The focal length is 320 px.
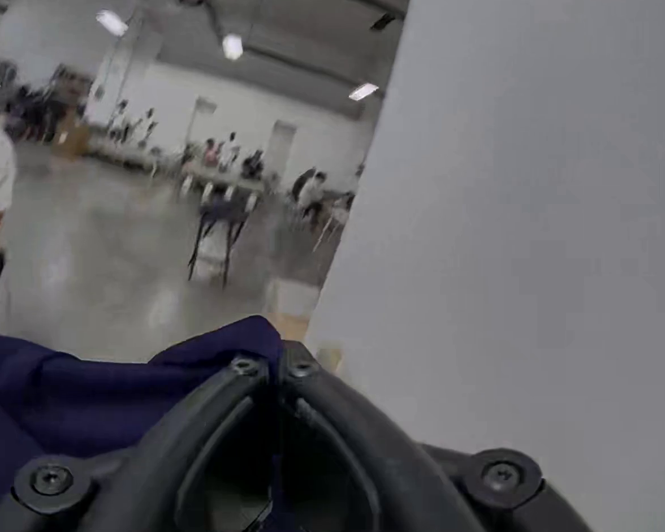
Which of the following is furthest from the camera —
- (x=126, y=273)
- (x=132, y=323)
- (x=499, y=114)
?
(x=126, y=273)

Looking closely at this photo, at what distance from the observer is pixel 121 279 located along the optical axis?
7.565 ft

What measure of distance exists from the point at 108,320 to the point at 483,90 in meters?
2.294

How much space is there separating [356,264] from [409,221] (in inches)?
11.29

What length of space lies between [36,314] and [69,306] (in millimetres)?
263

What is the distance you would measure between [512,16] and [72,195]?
198.04 inches

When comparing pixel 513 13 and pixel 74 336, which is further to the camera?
pixel 74 336

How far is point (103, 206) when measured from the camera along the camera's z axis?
11.937ft

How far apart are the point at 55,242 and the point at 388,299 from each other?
3.074 metres

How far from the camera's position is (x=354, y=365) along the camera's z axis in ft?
2.873

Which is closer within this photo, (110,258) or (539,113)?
(539,113)

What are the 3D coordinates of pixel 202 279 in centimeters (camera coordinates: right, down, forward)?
(-119.7, 14.8, 283.0)

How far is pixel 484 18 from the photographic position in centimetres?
56.9

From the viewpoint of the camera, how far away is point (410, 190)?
0.825 m

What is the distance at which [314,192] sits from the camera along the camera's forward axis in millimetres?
6772

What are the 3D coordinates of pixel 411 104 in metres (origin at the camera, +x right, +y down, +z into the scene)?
(0.260, -0.478, 0.888)

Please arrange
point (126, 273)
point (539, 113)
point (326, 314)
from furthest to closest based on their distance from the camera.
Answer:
point (126, 273)
point (326, 314)
point (539, 113)

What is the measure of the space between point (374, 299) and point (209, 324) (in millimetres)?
1773

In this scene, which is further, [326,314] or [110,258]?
[110,258]

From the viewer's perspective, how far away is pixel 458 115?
0.665 metres

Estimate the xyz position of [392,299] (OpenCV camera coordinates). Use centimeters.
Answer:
(14.9, 8.5, 80.0)

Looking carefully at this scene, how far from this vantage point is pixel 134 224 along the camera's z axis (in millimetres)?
3558

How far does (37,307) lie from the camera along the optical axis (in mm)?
1483
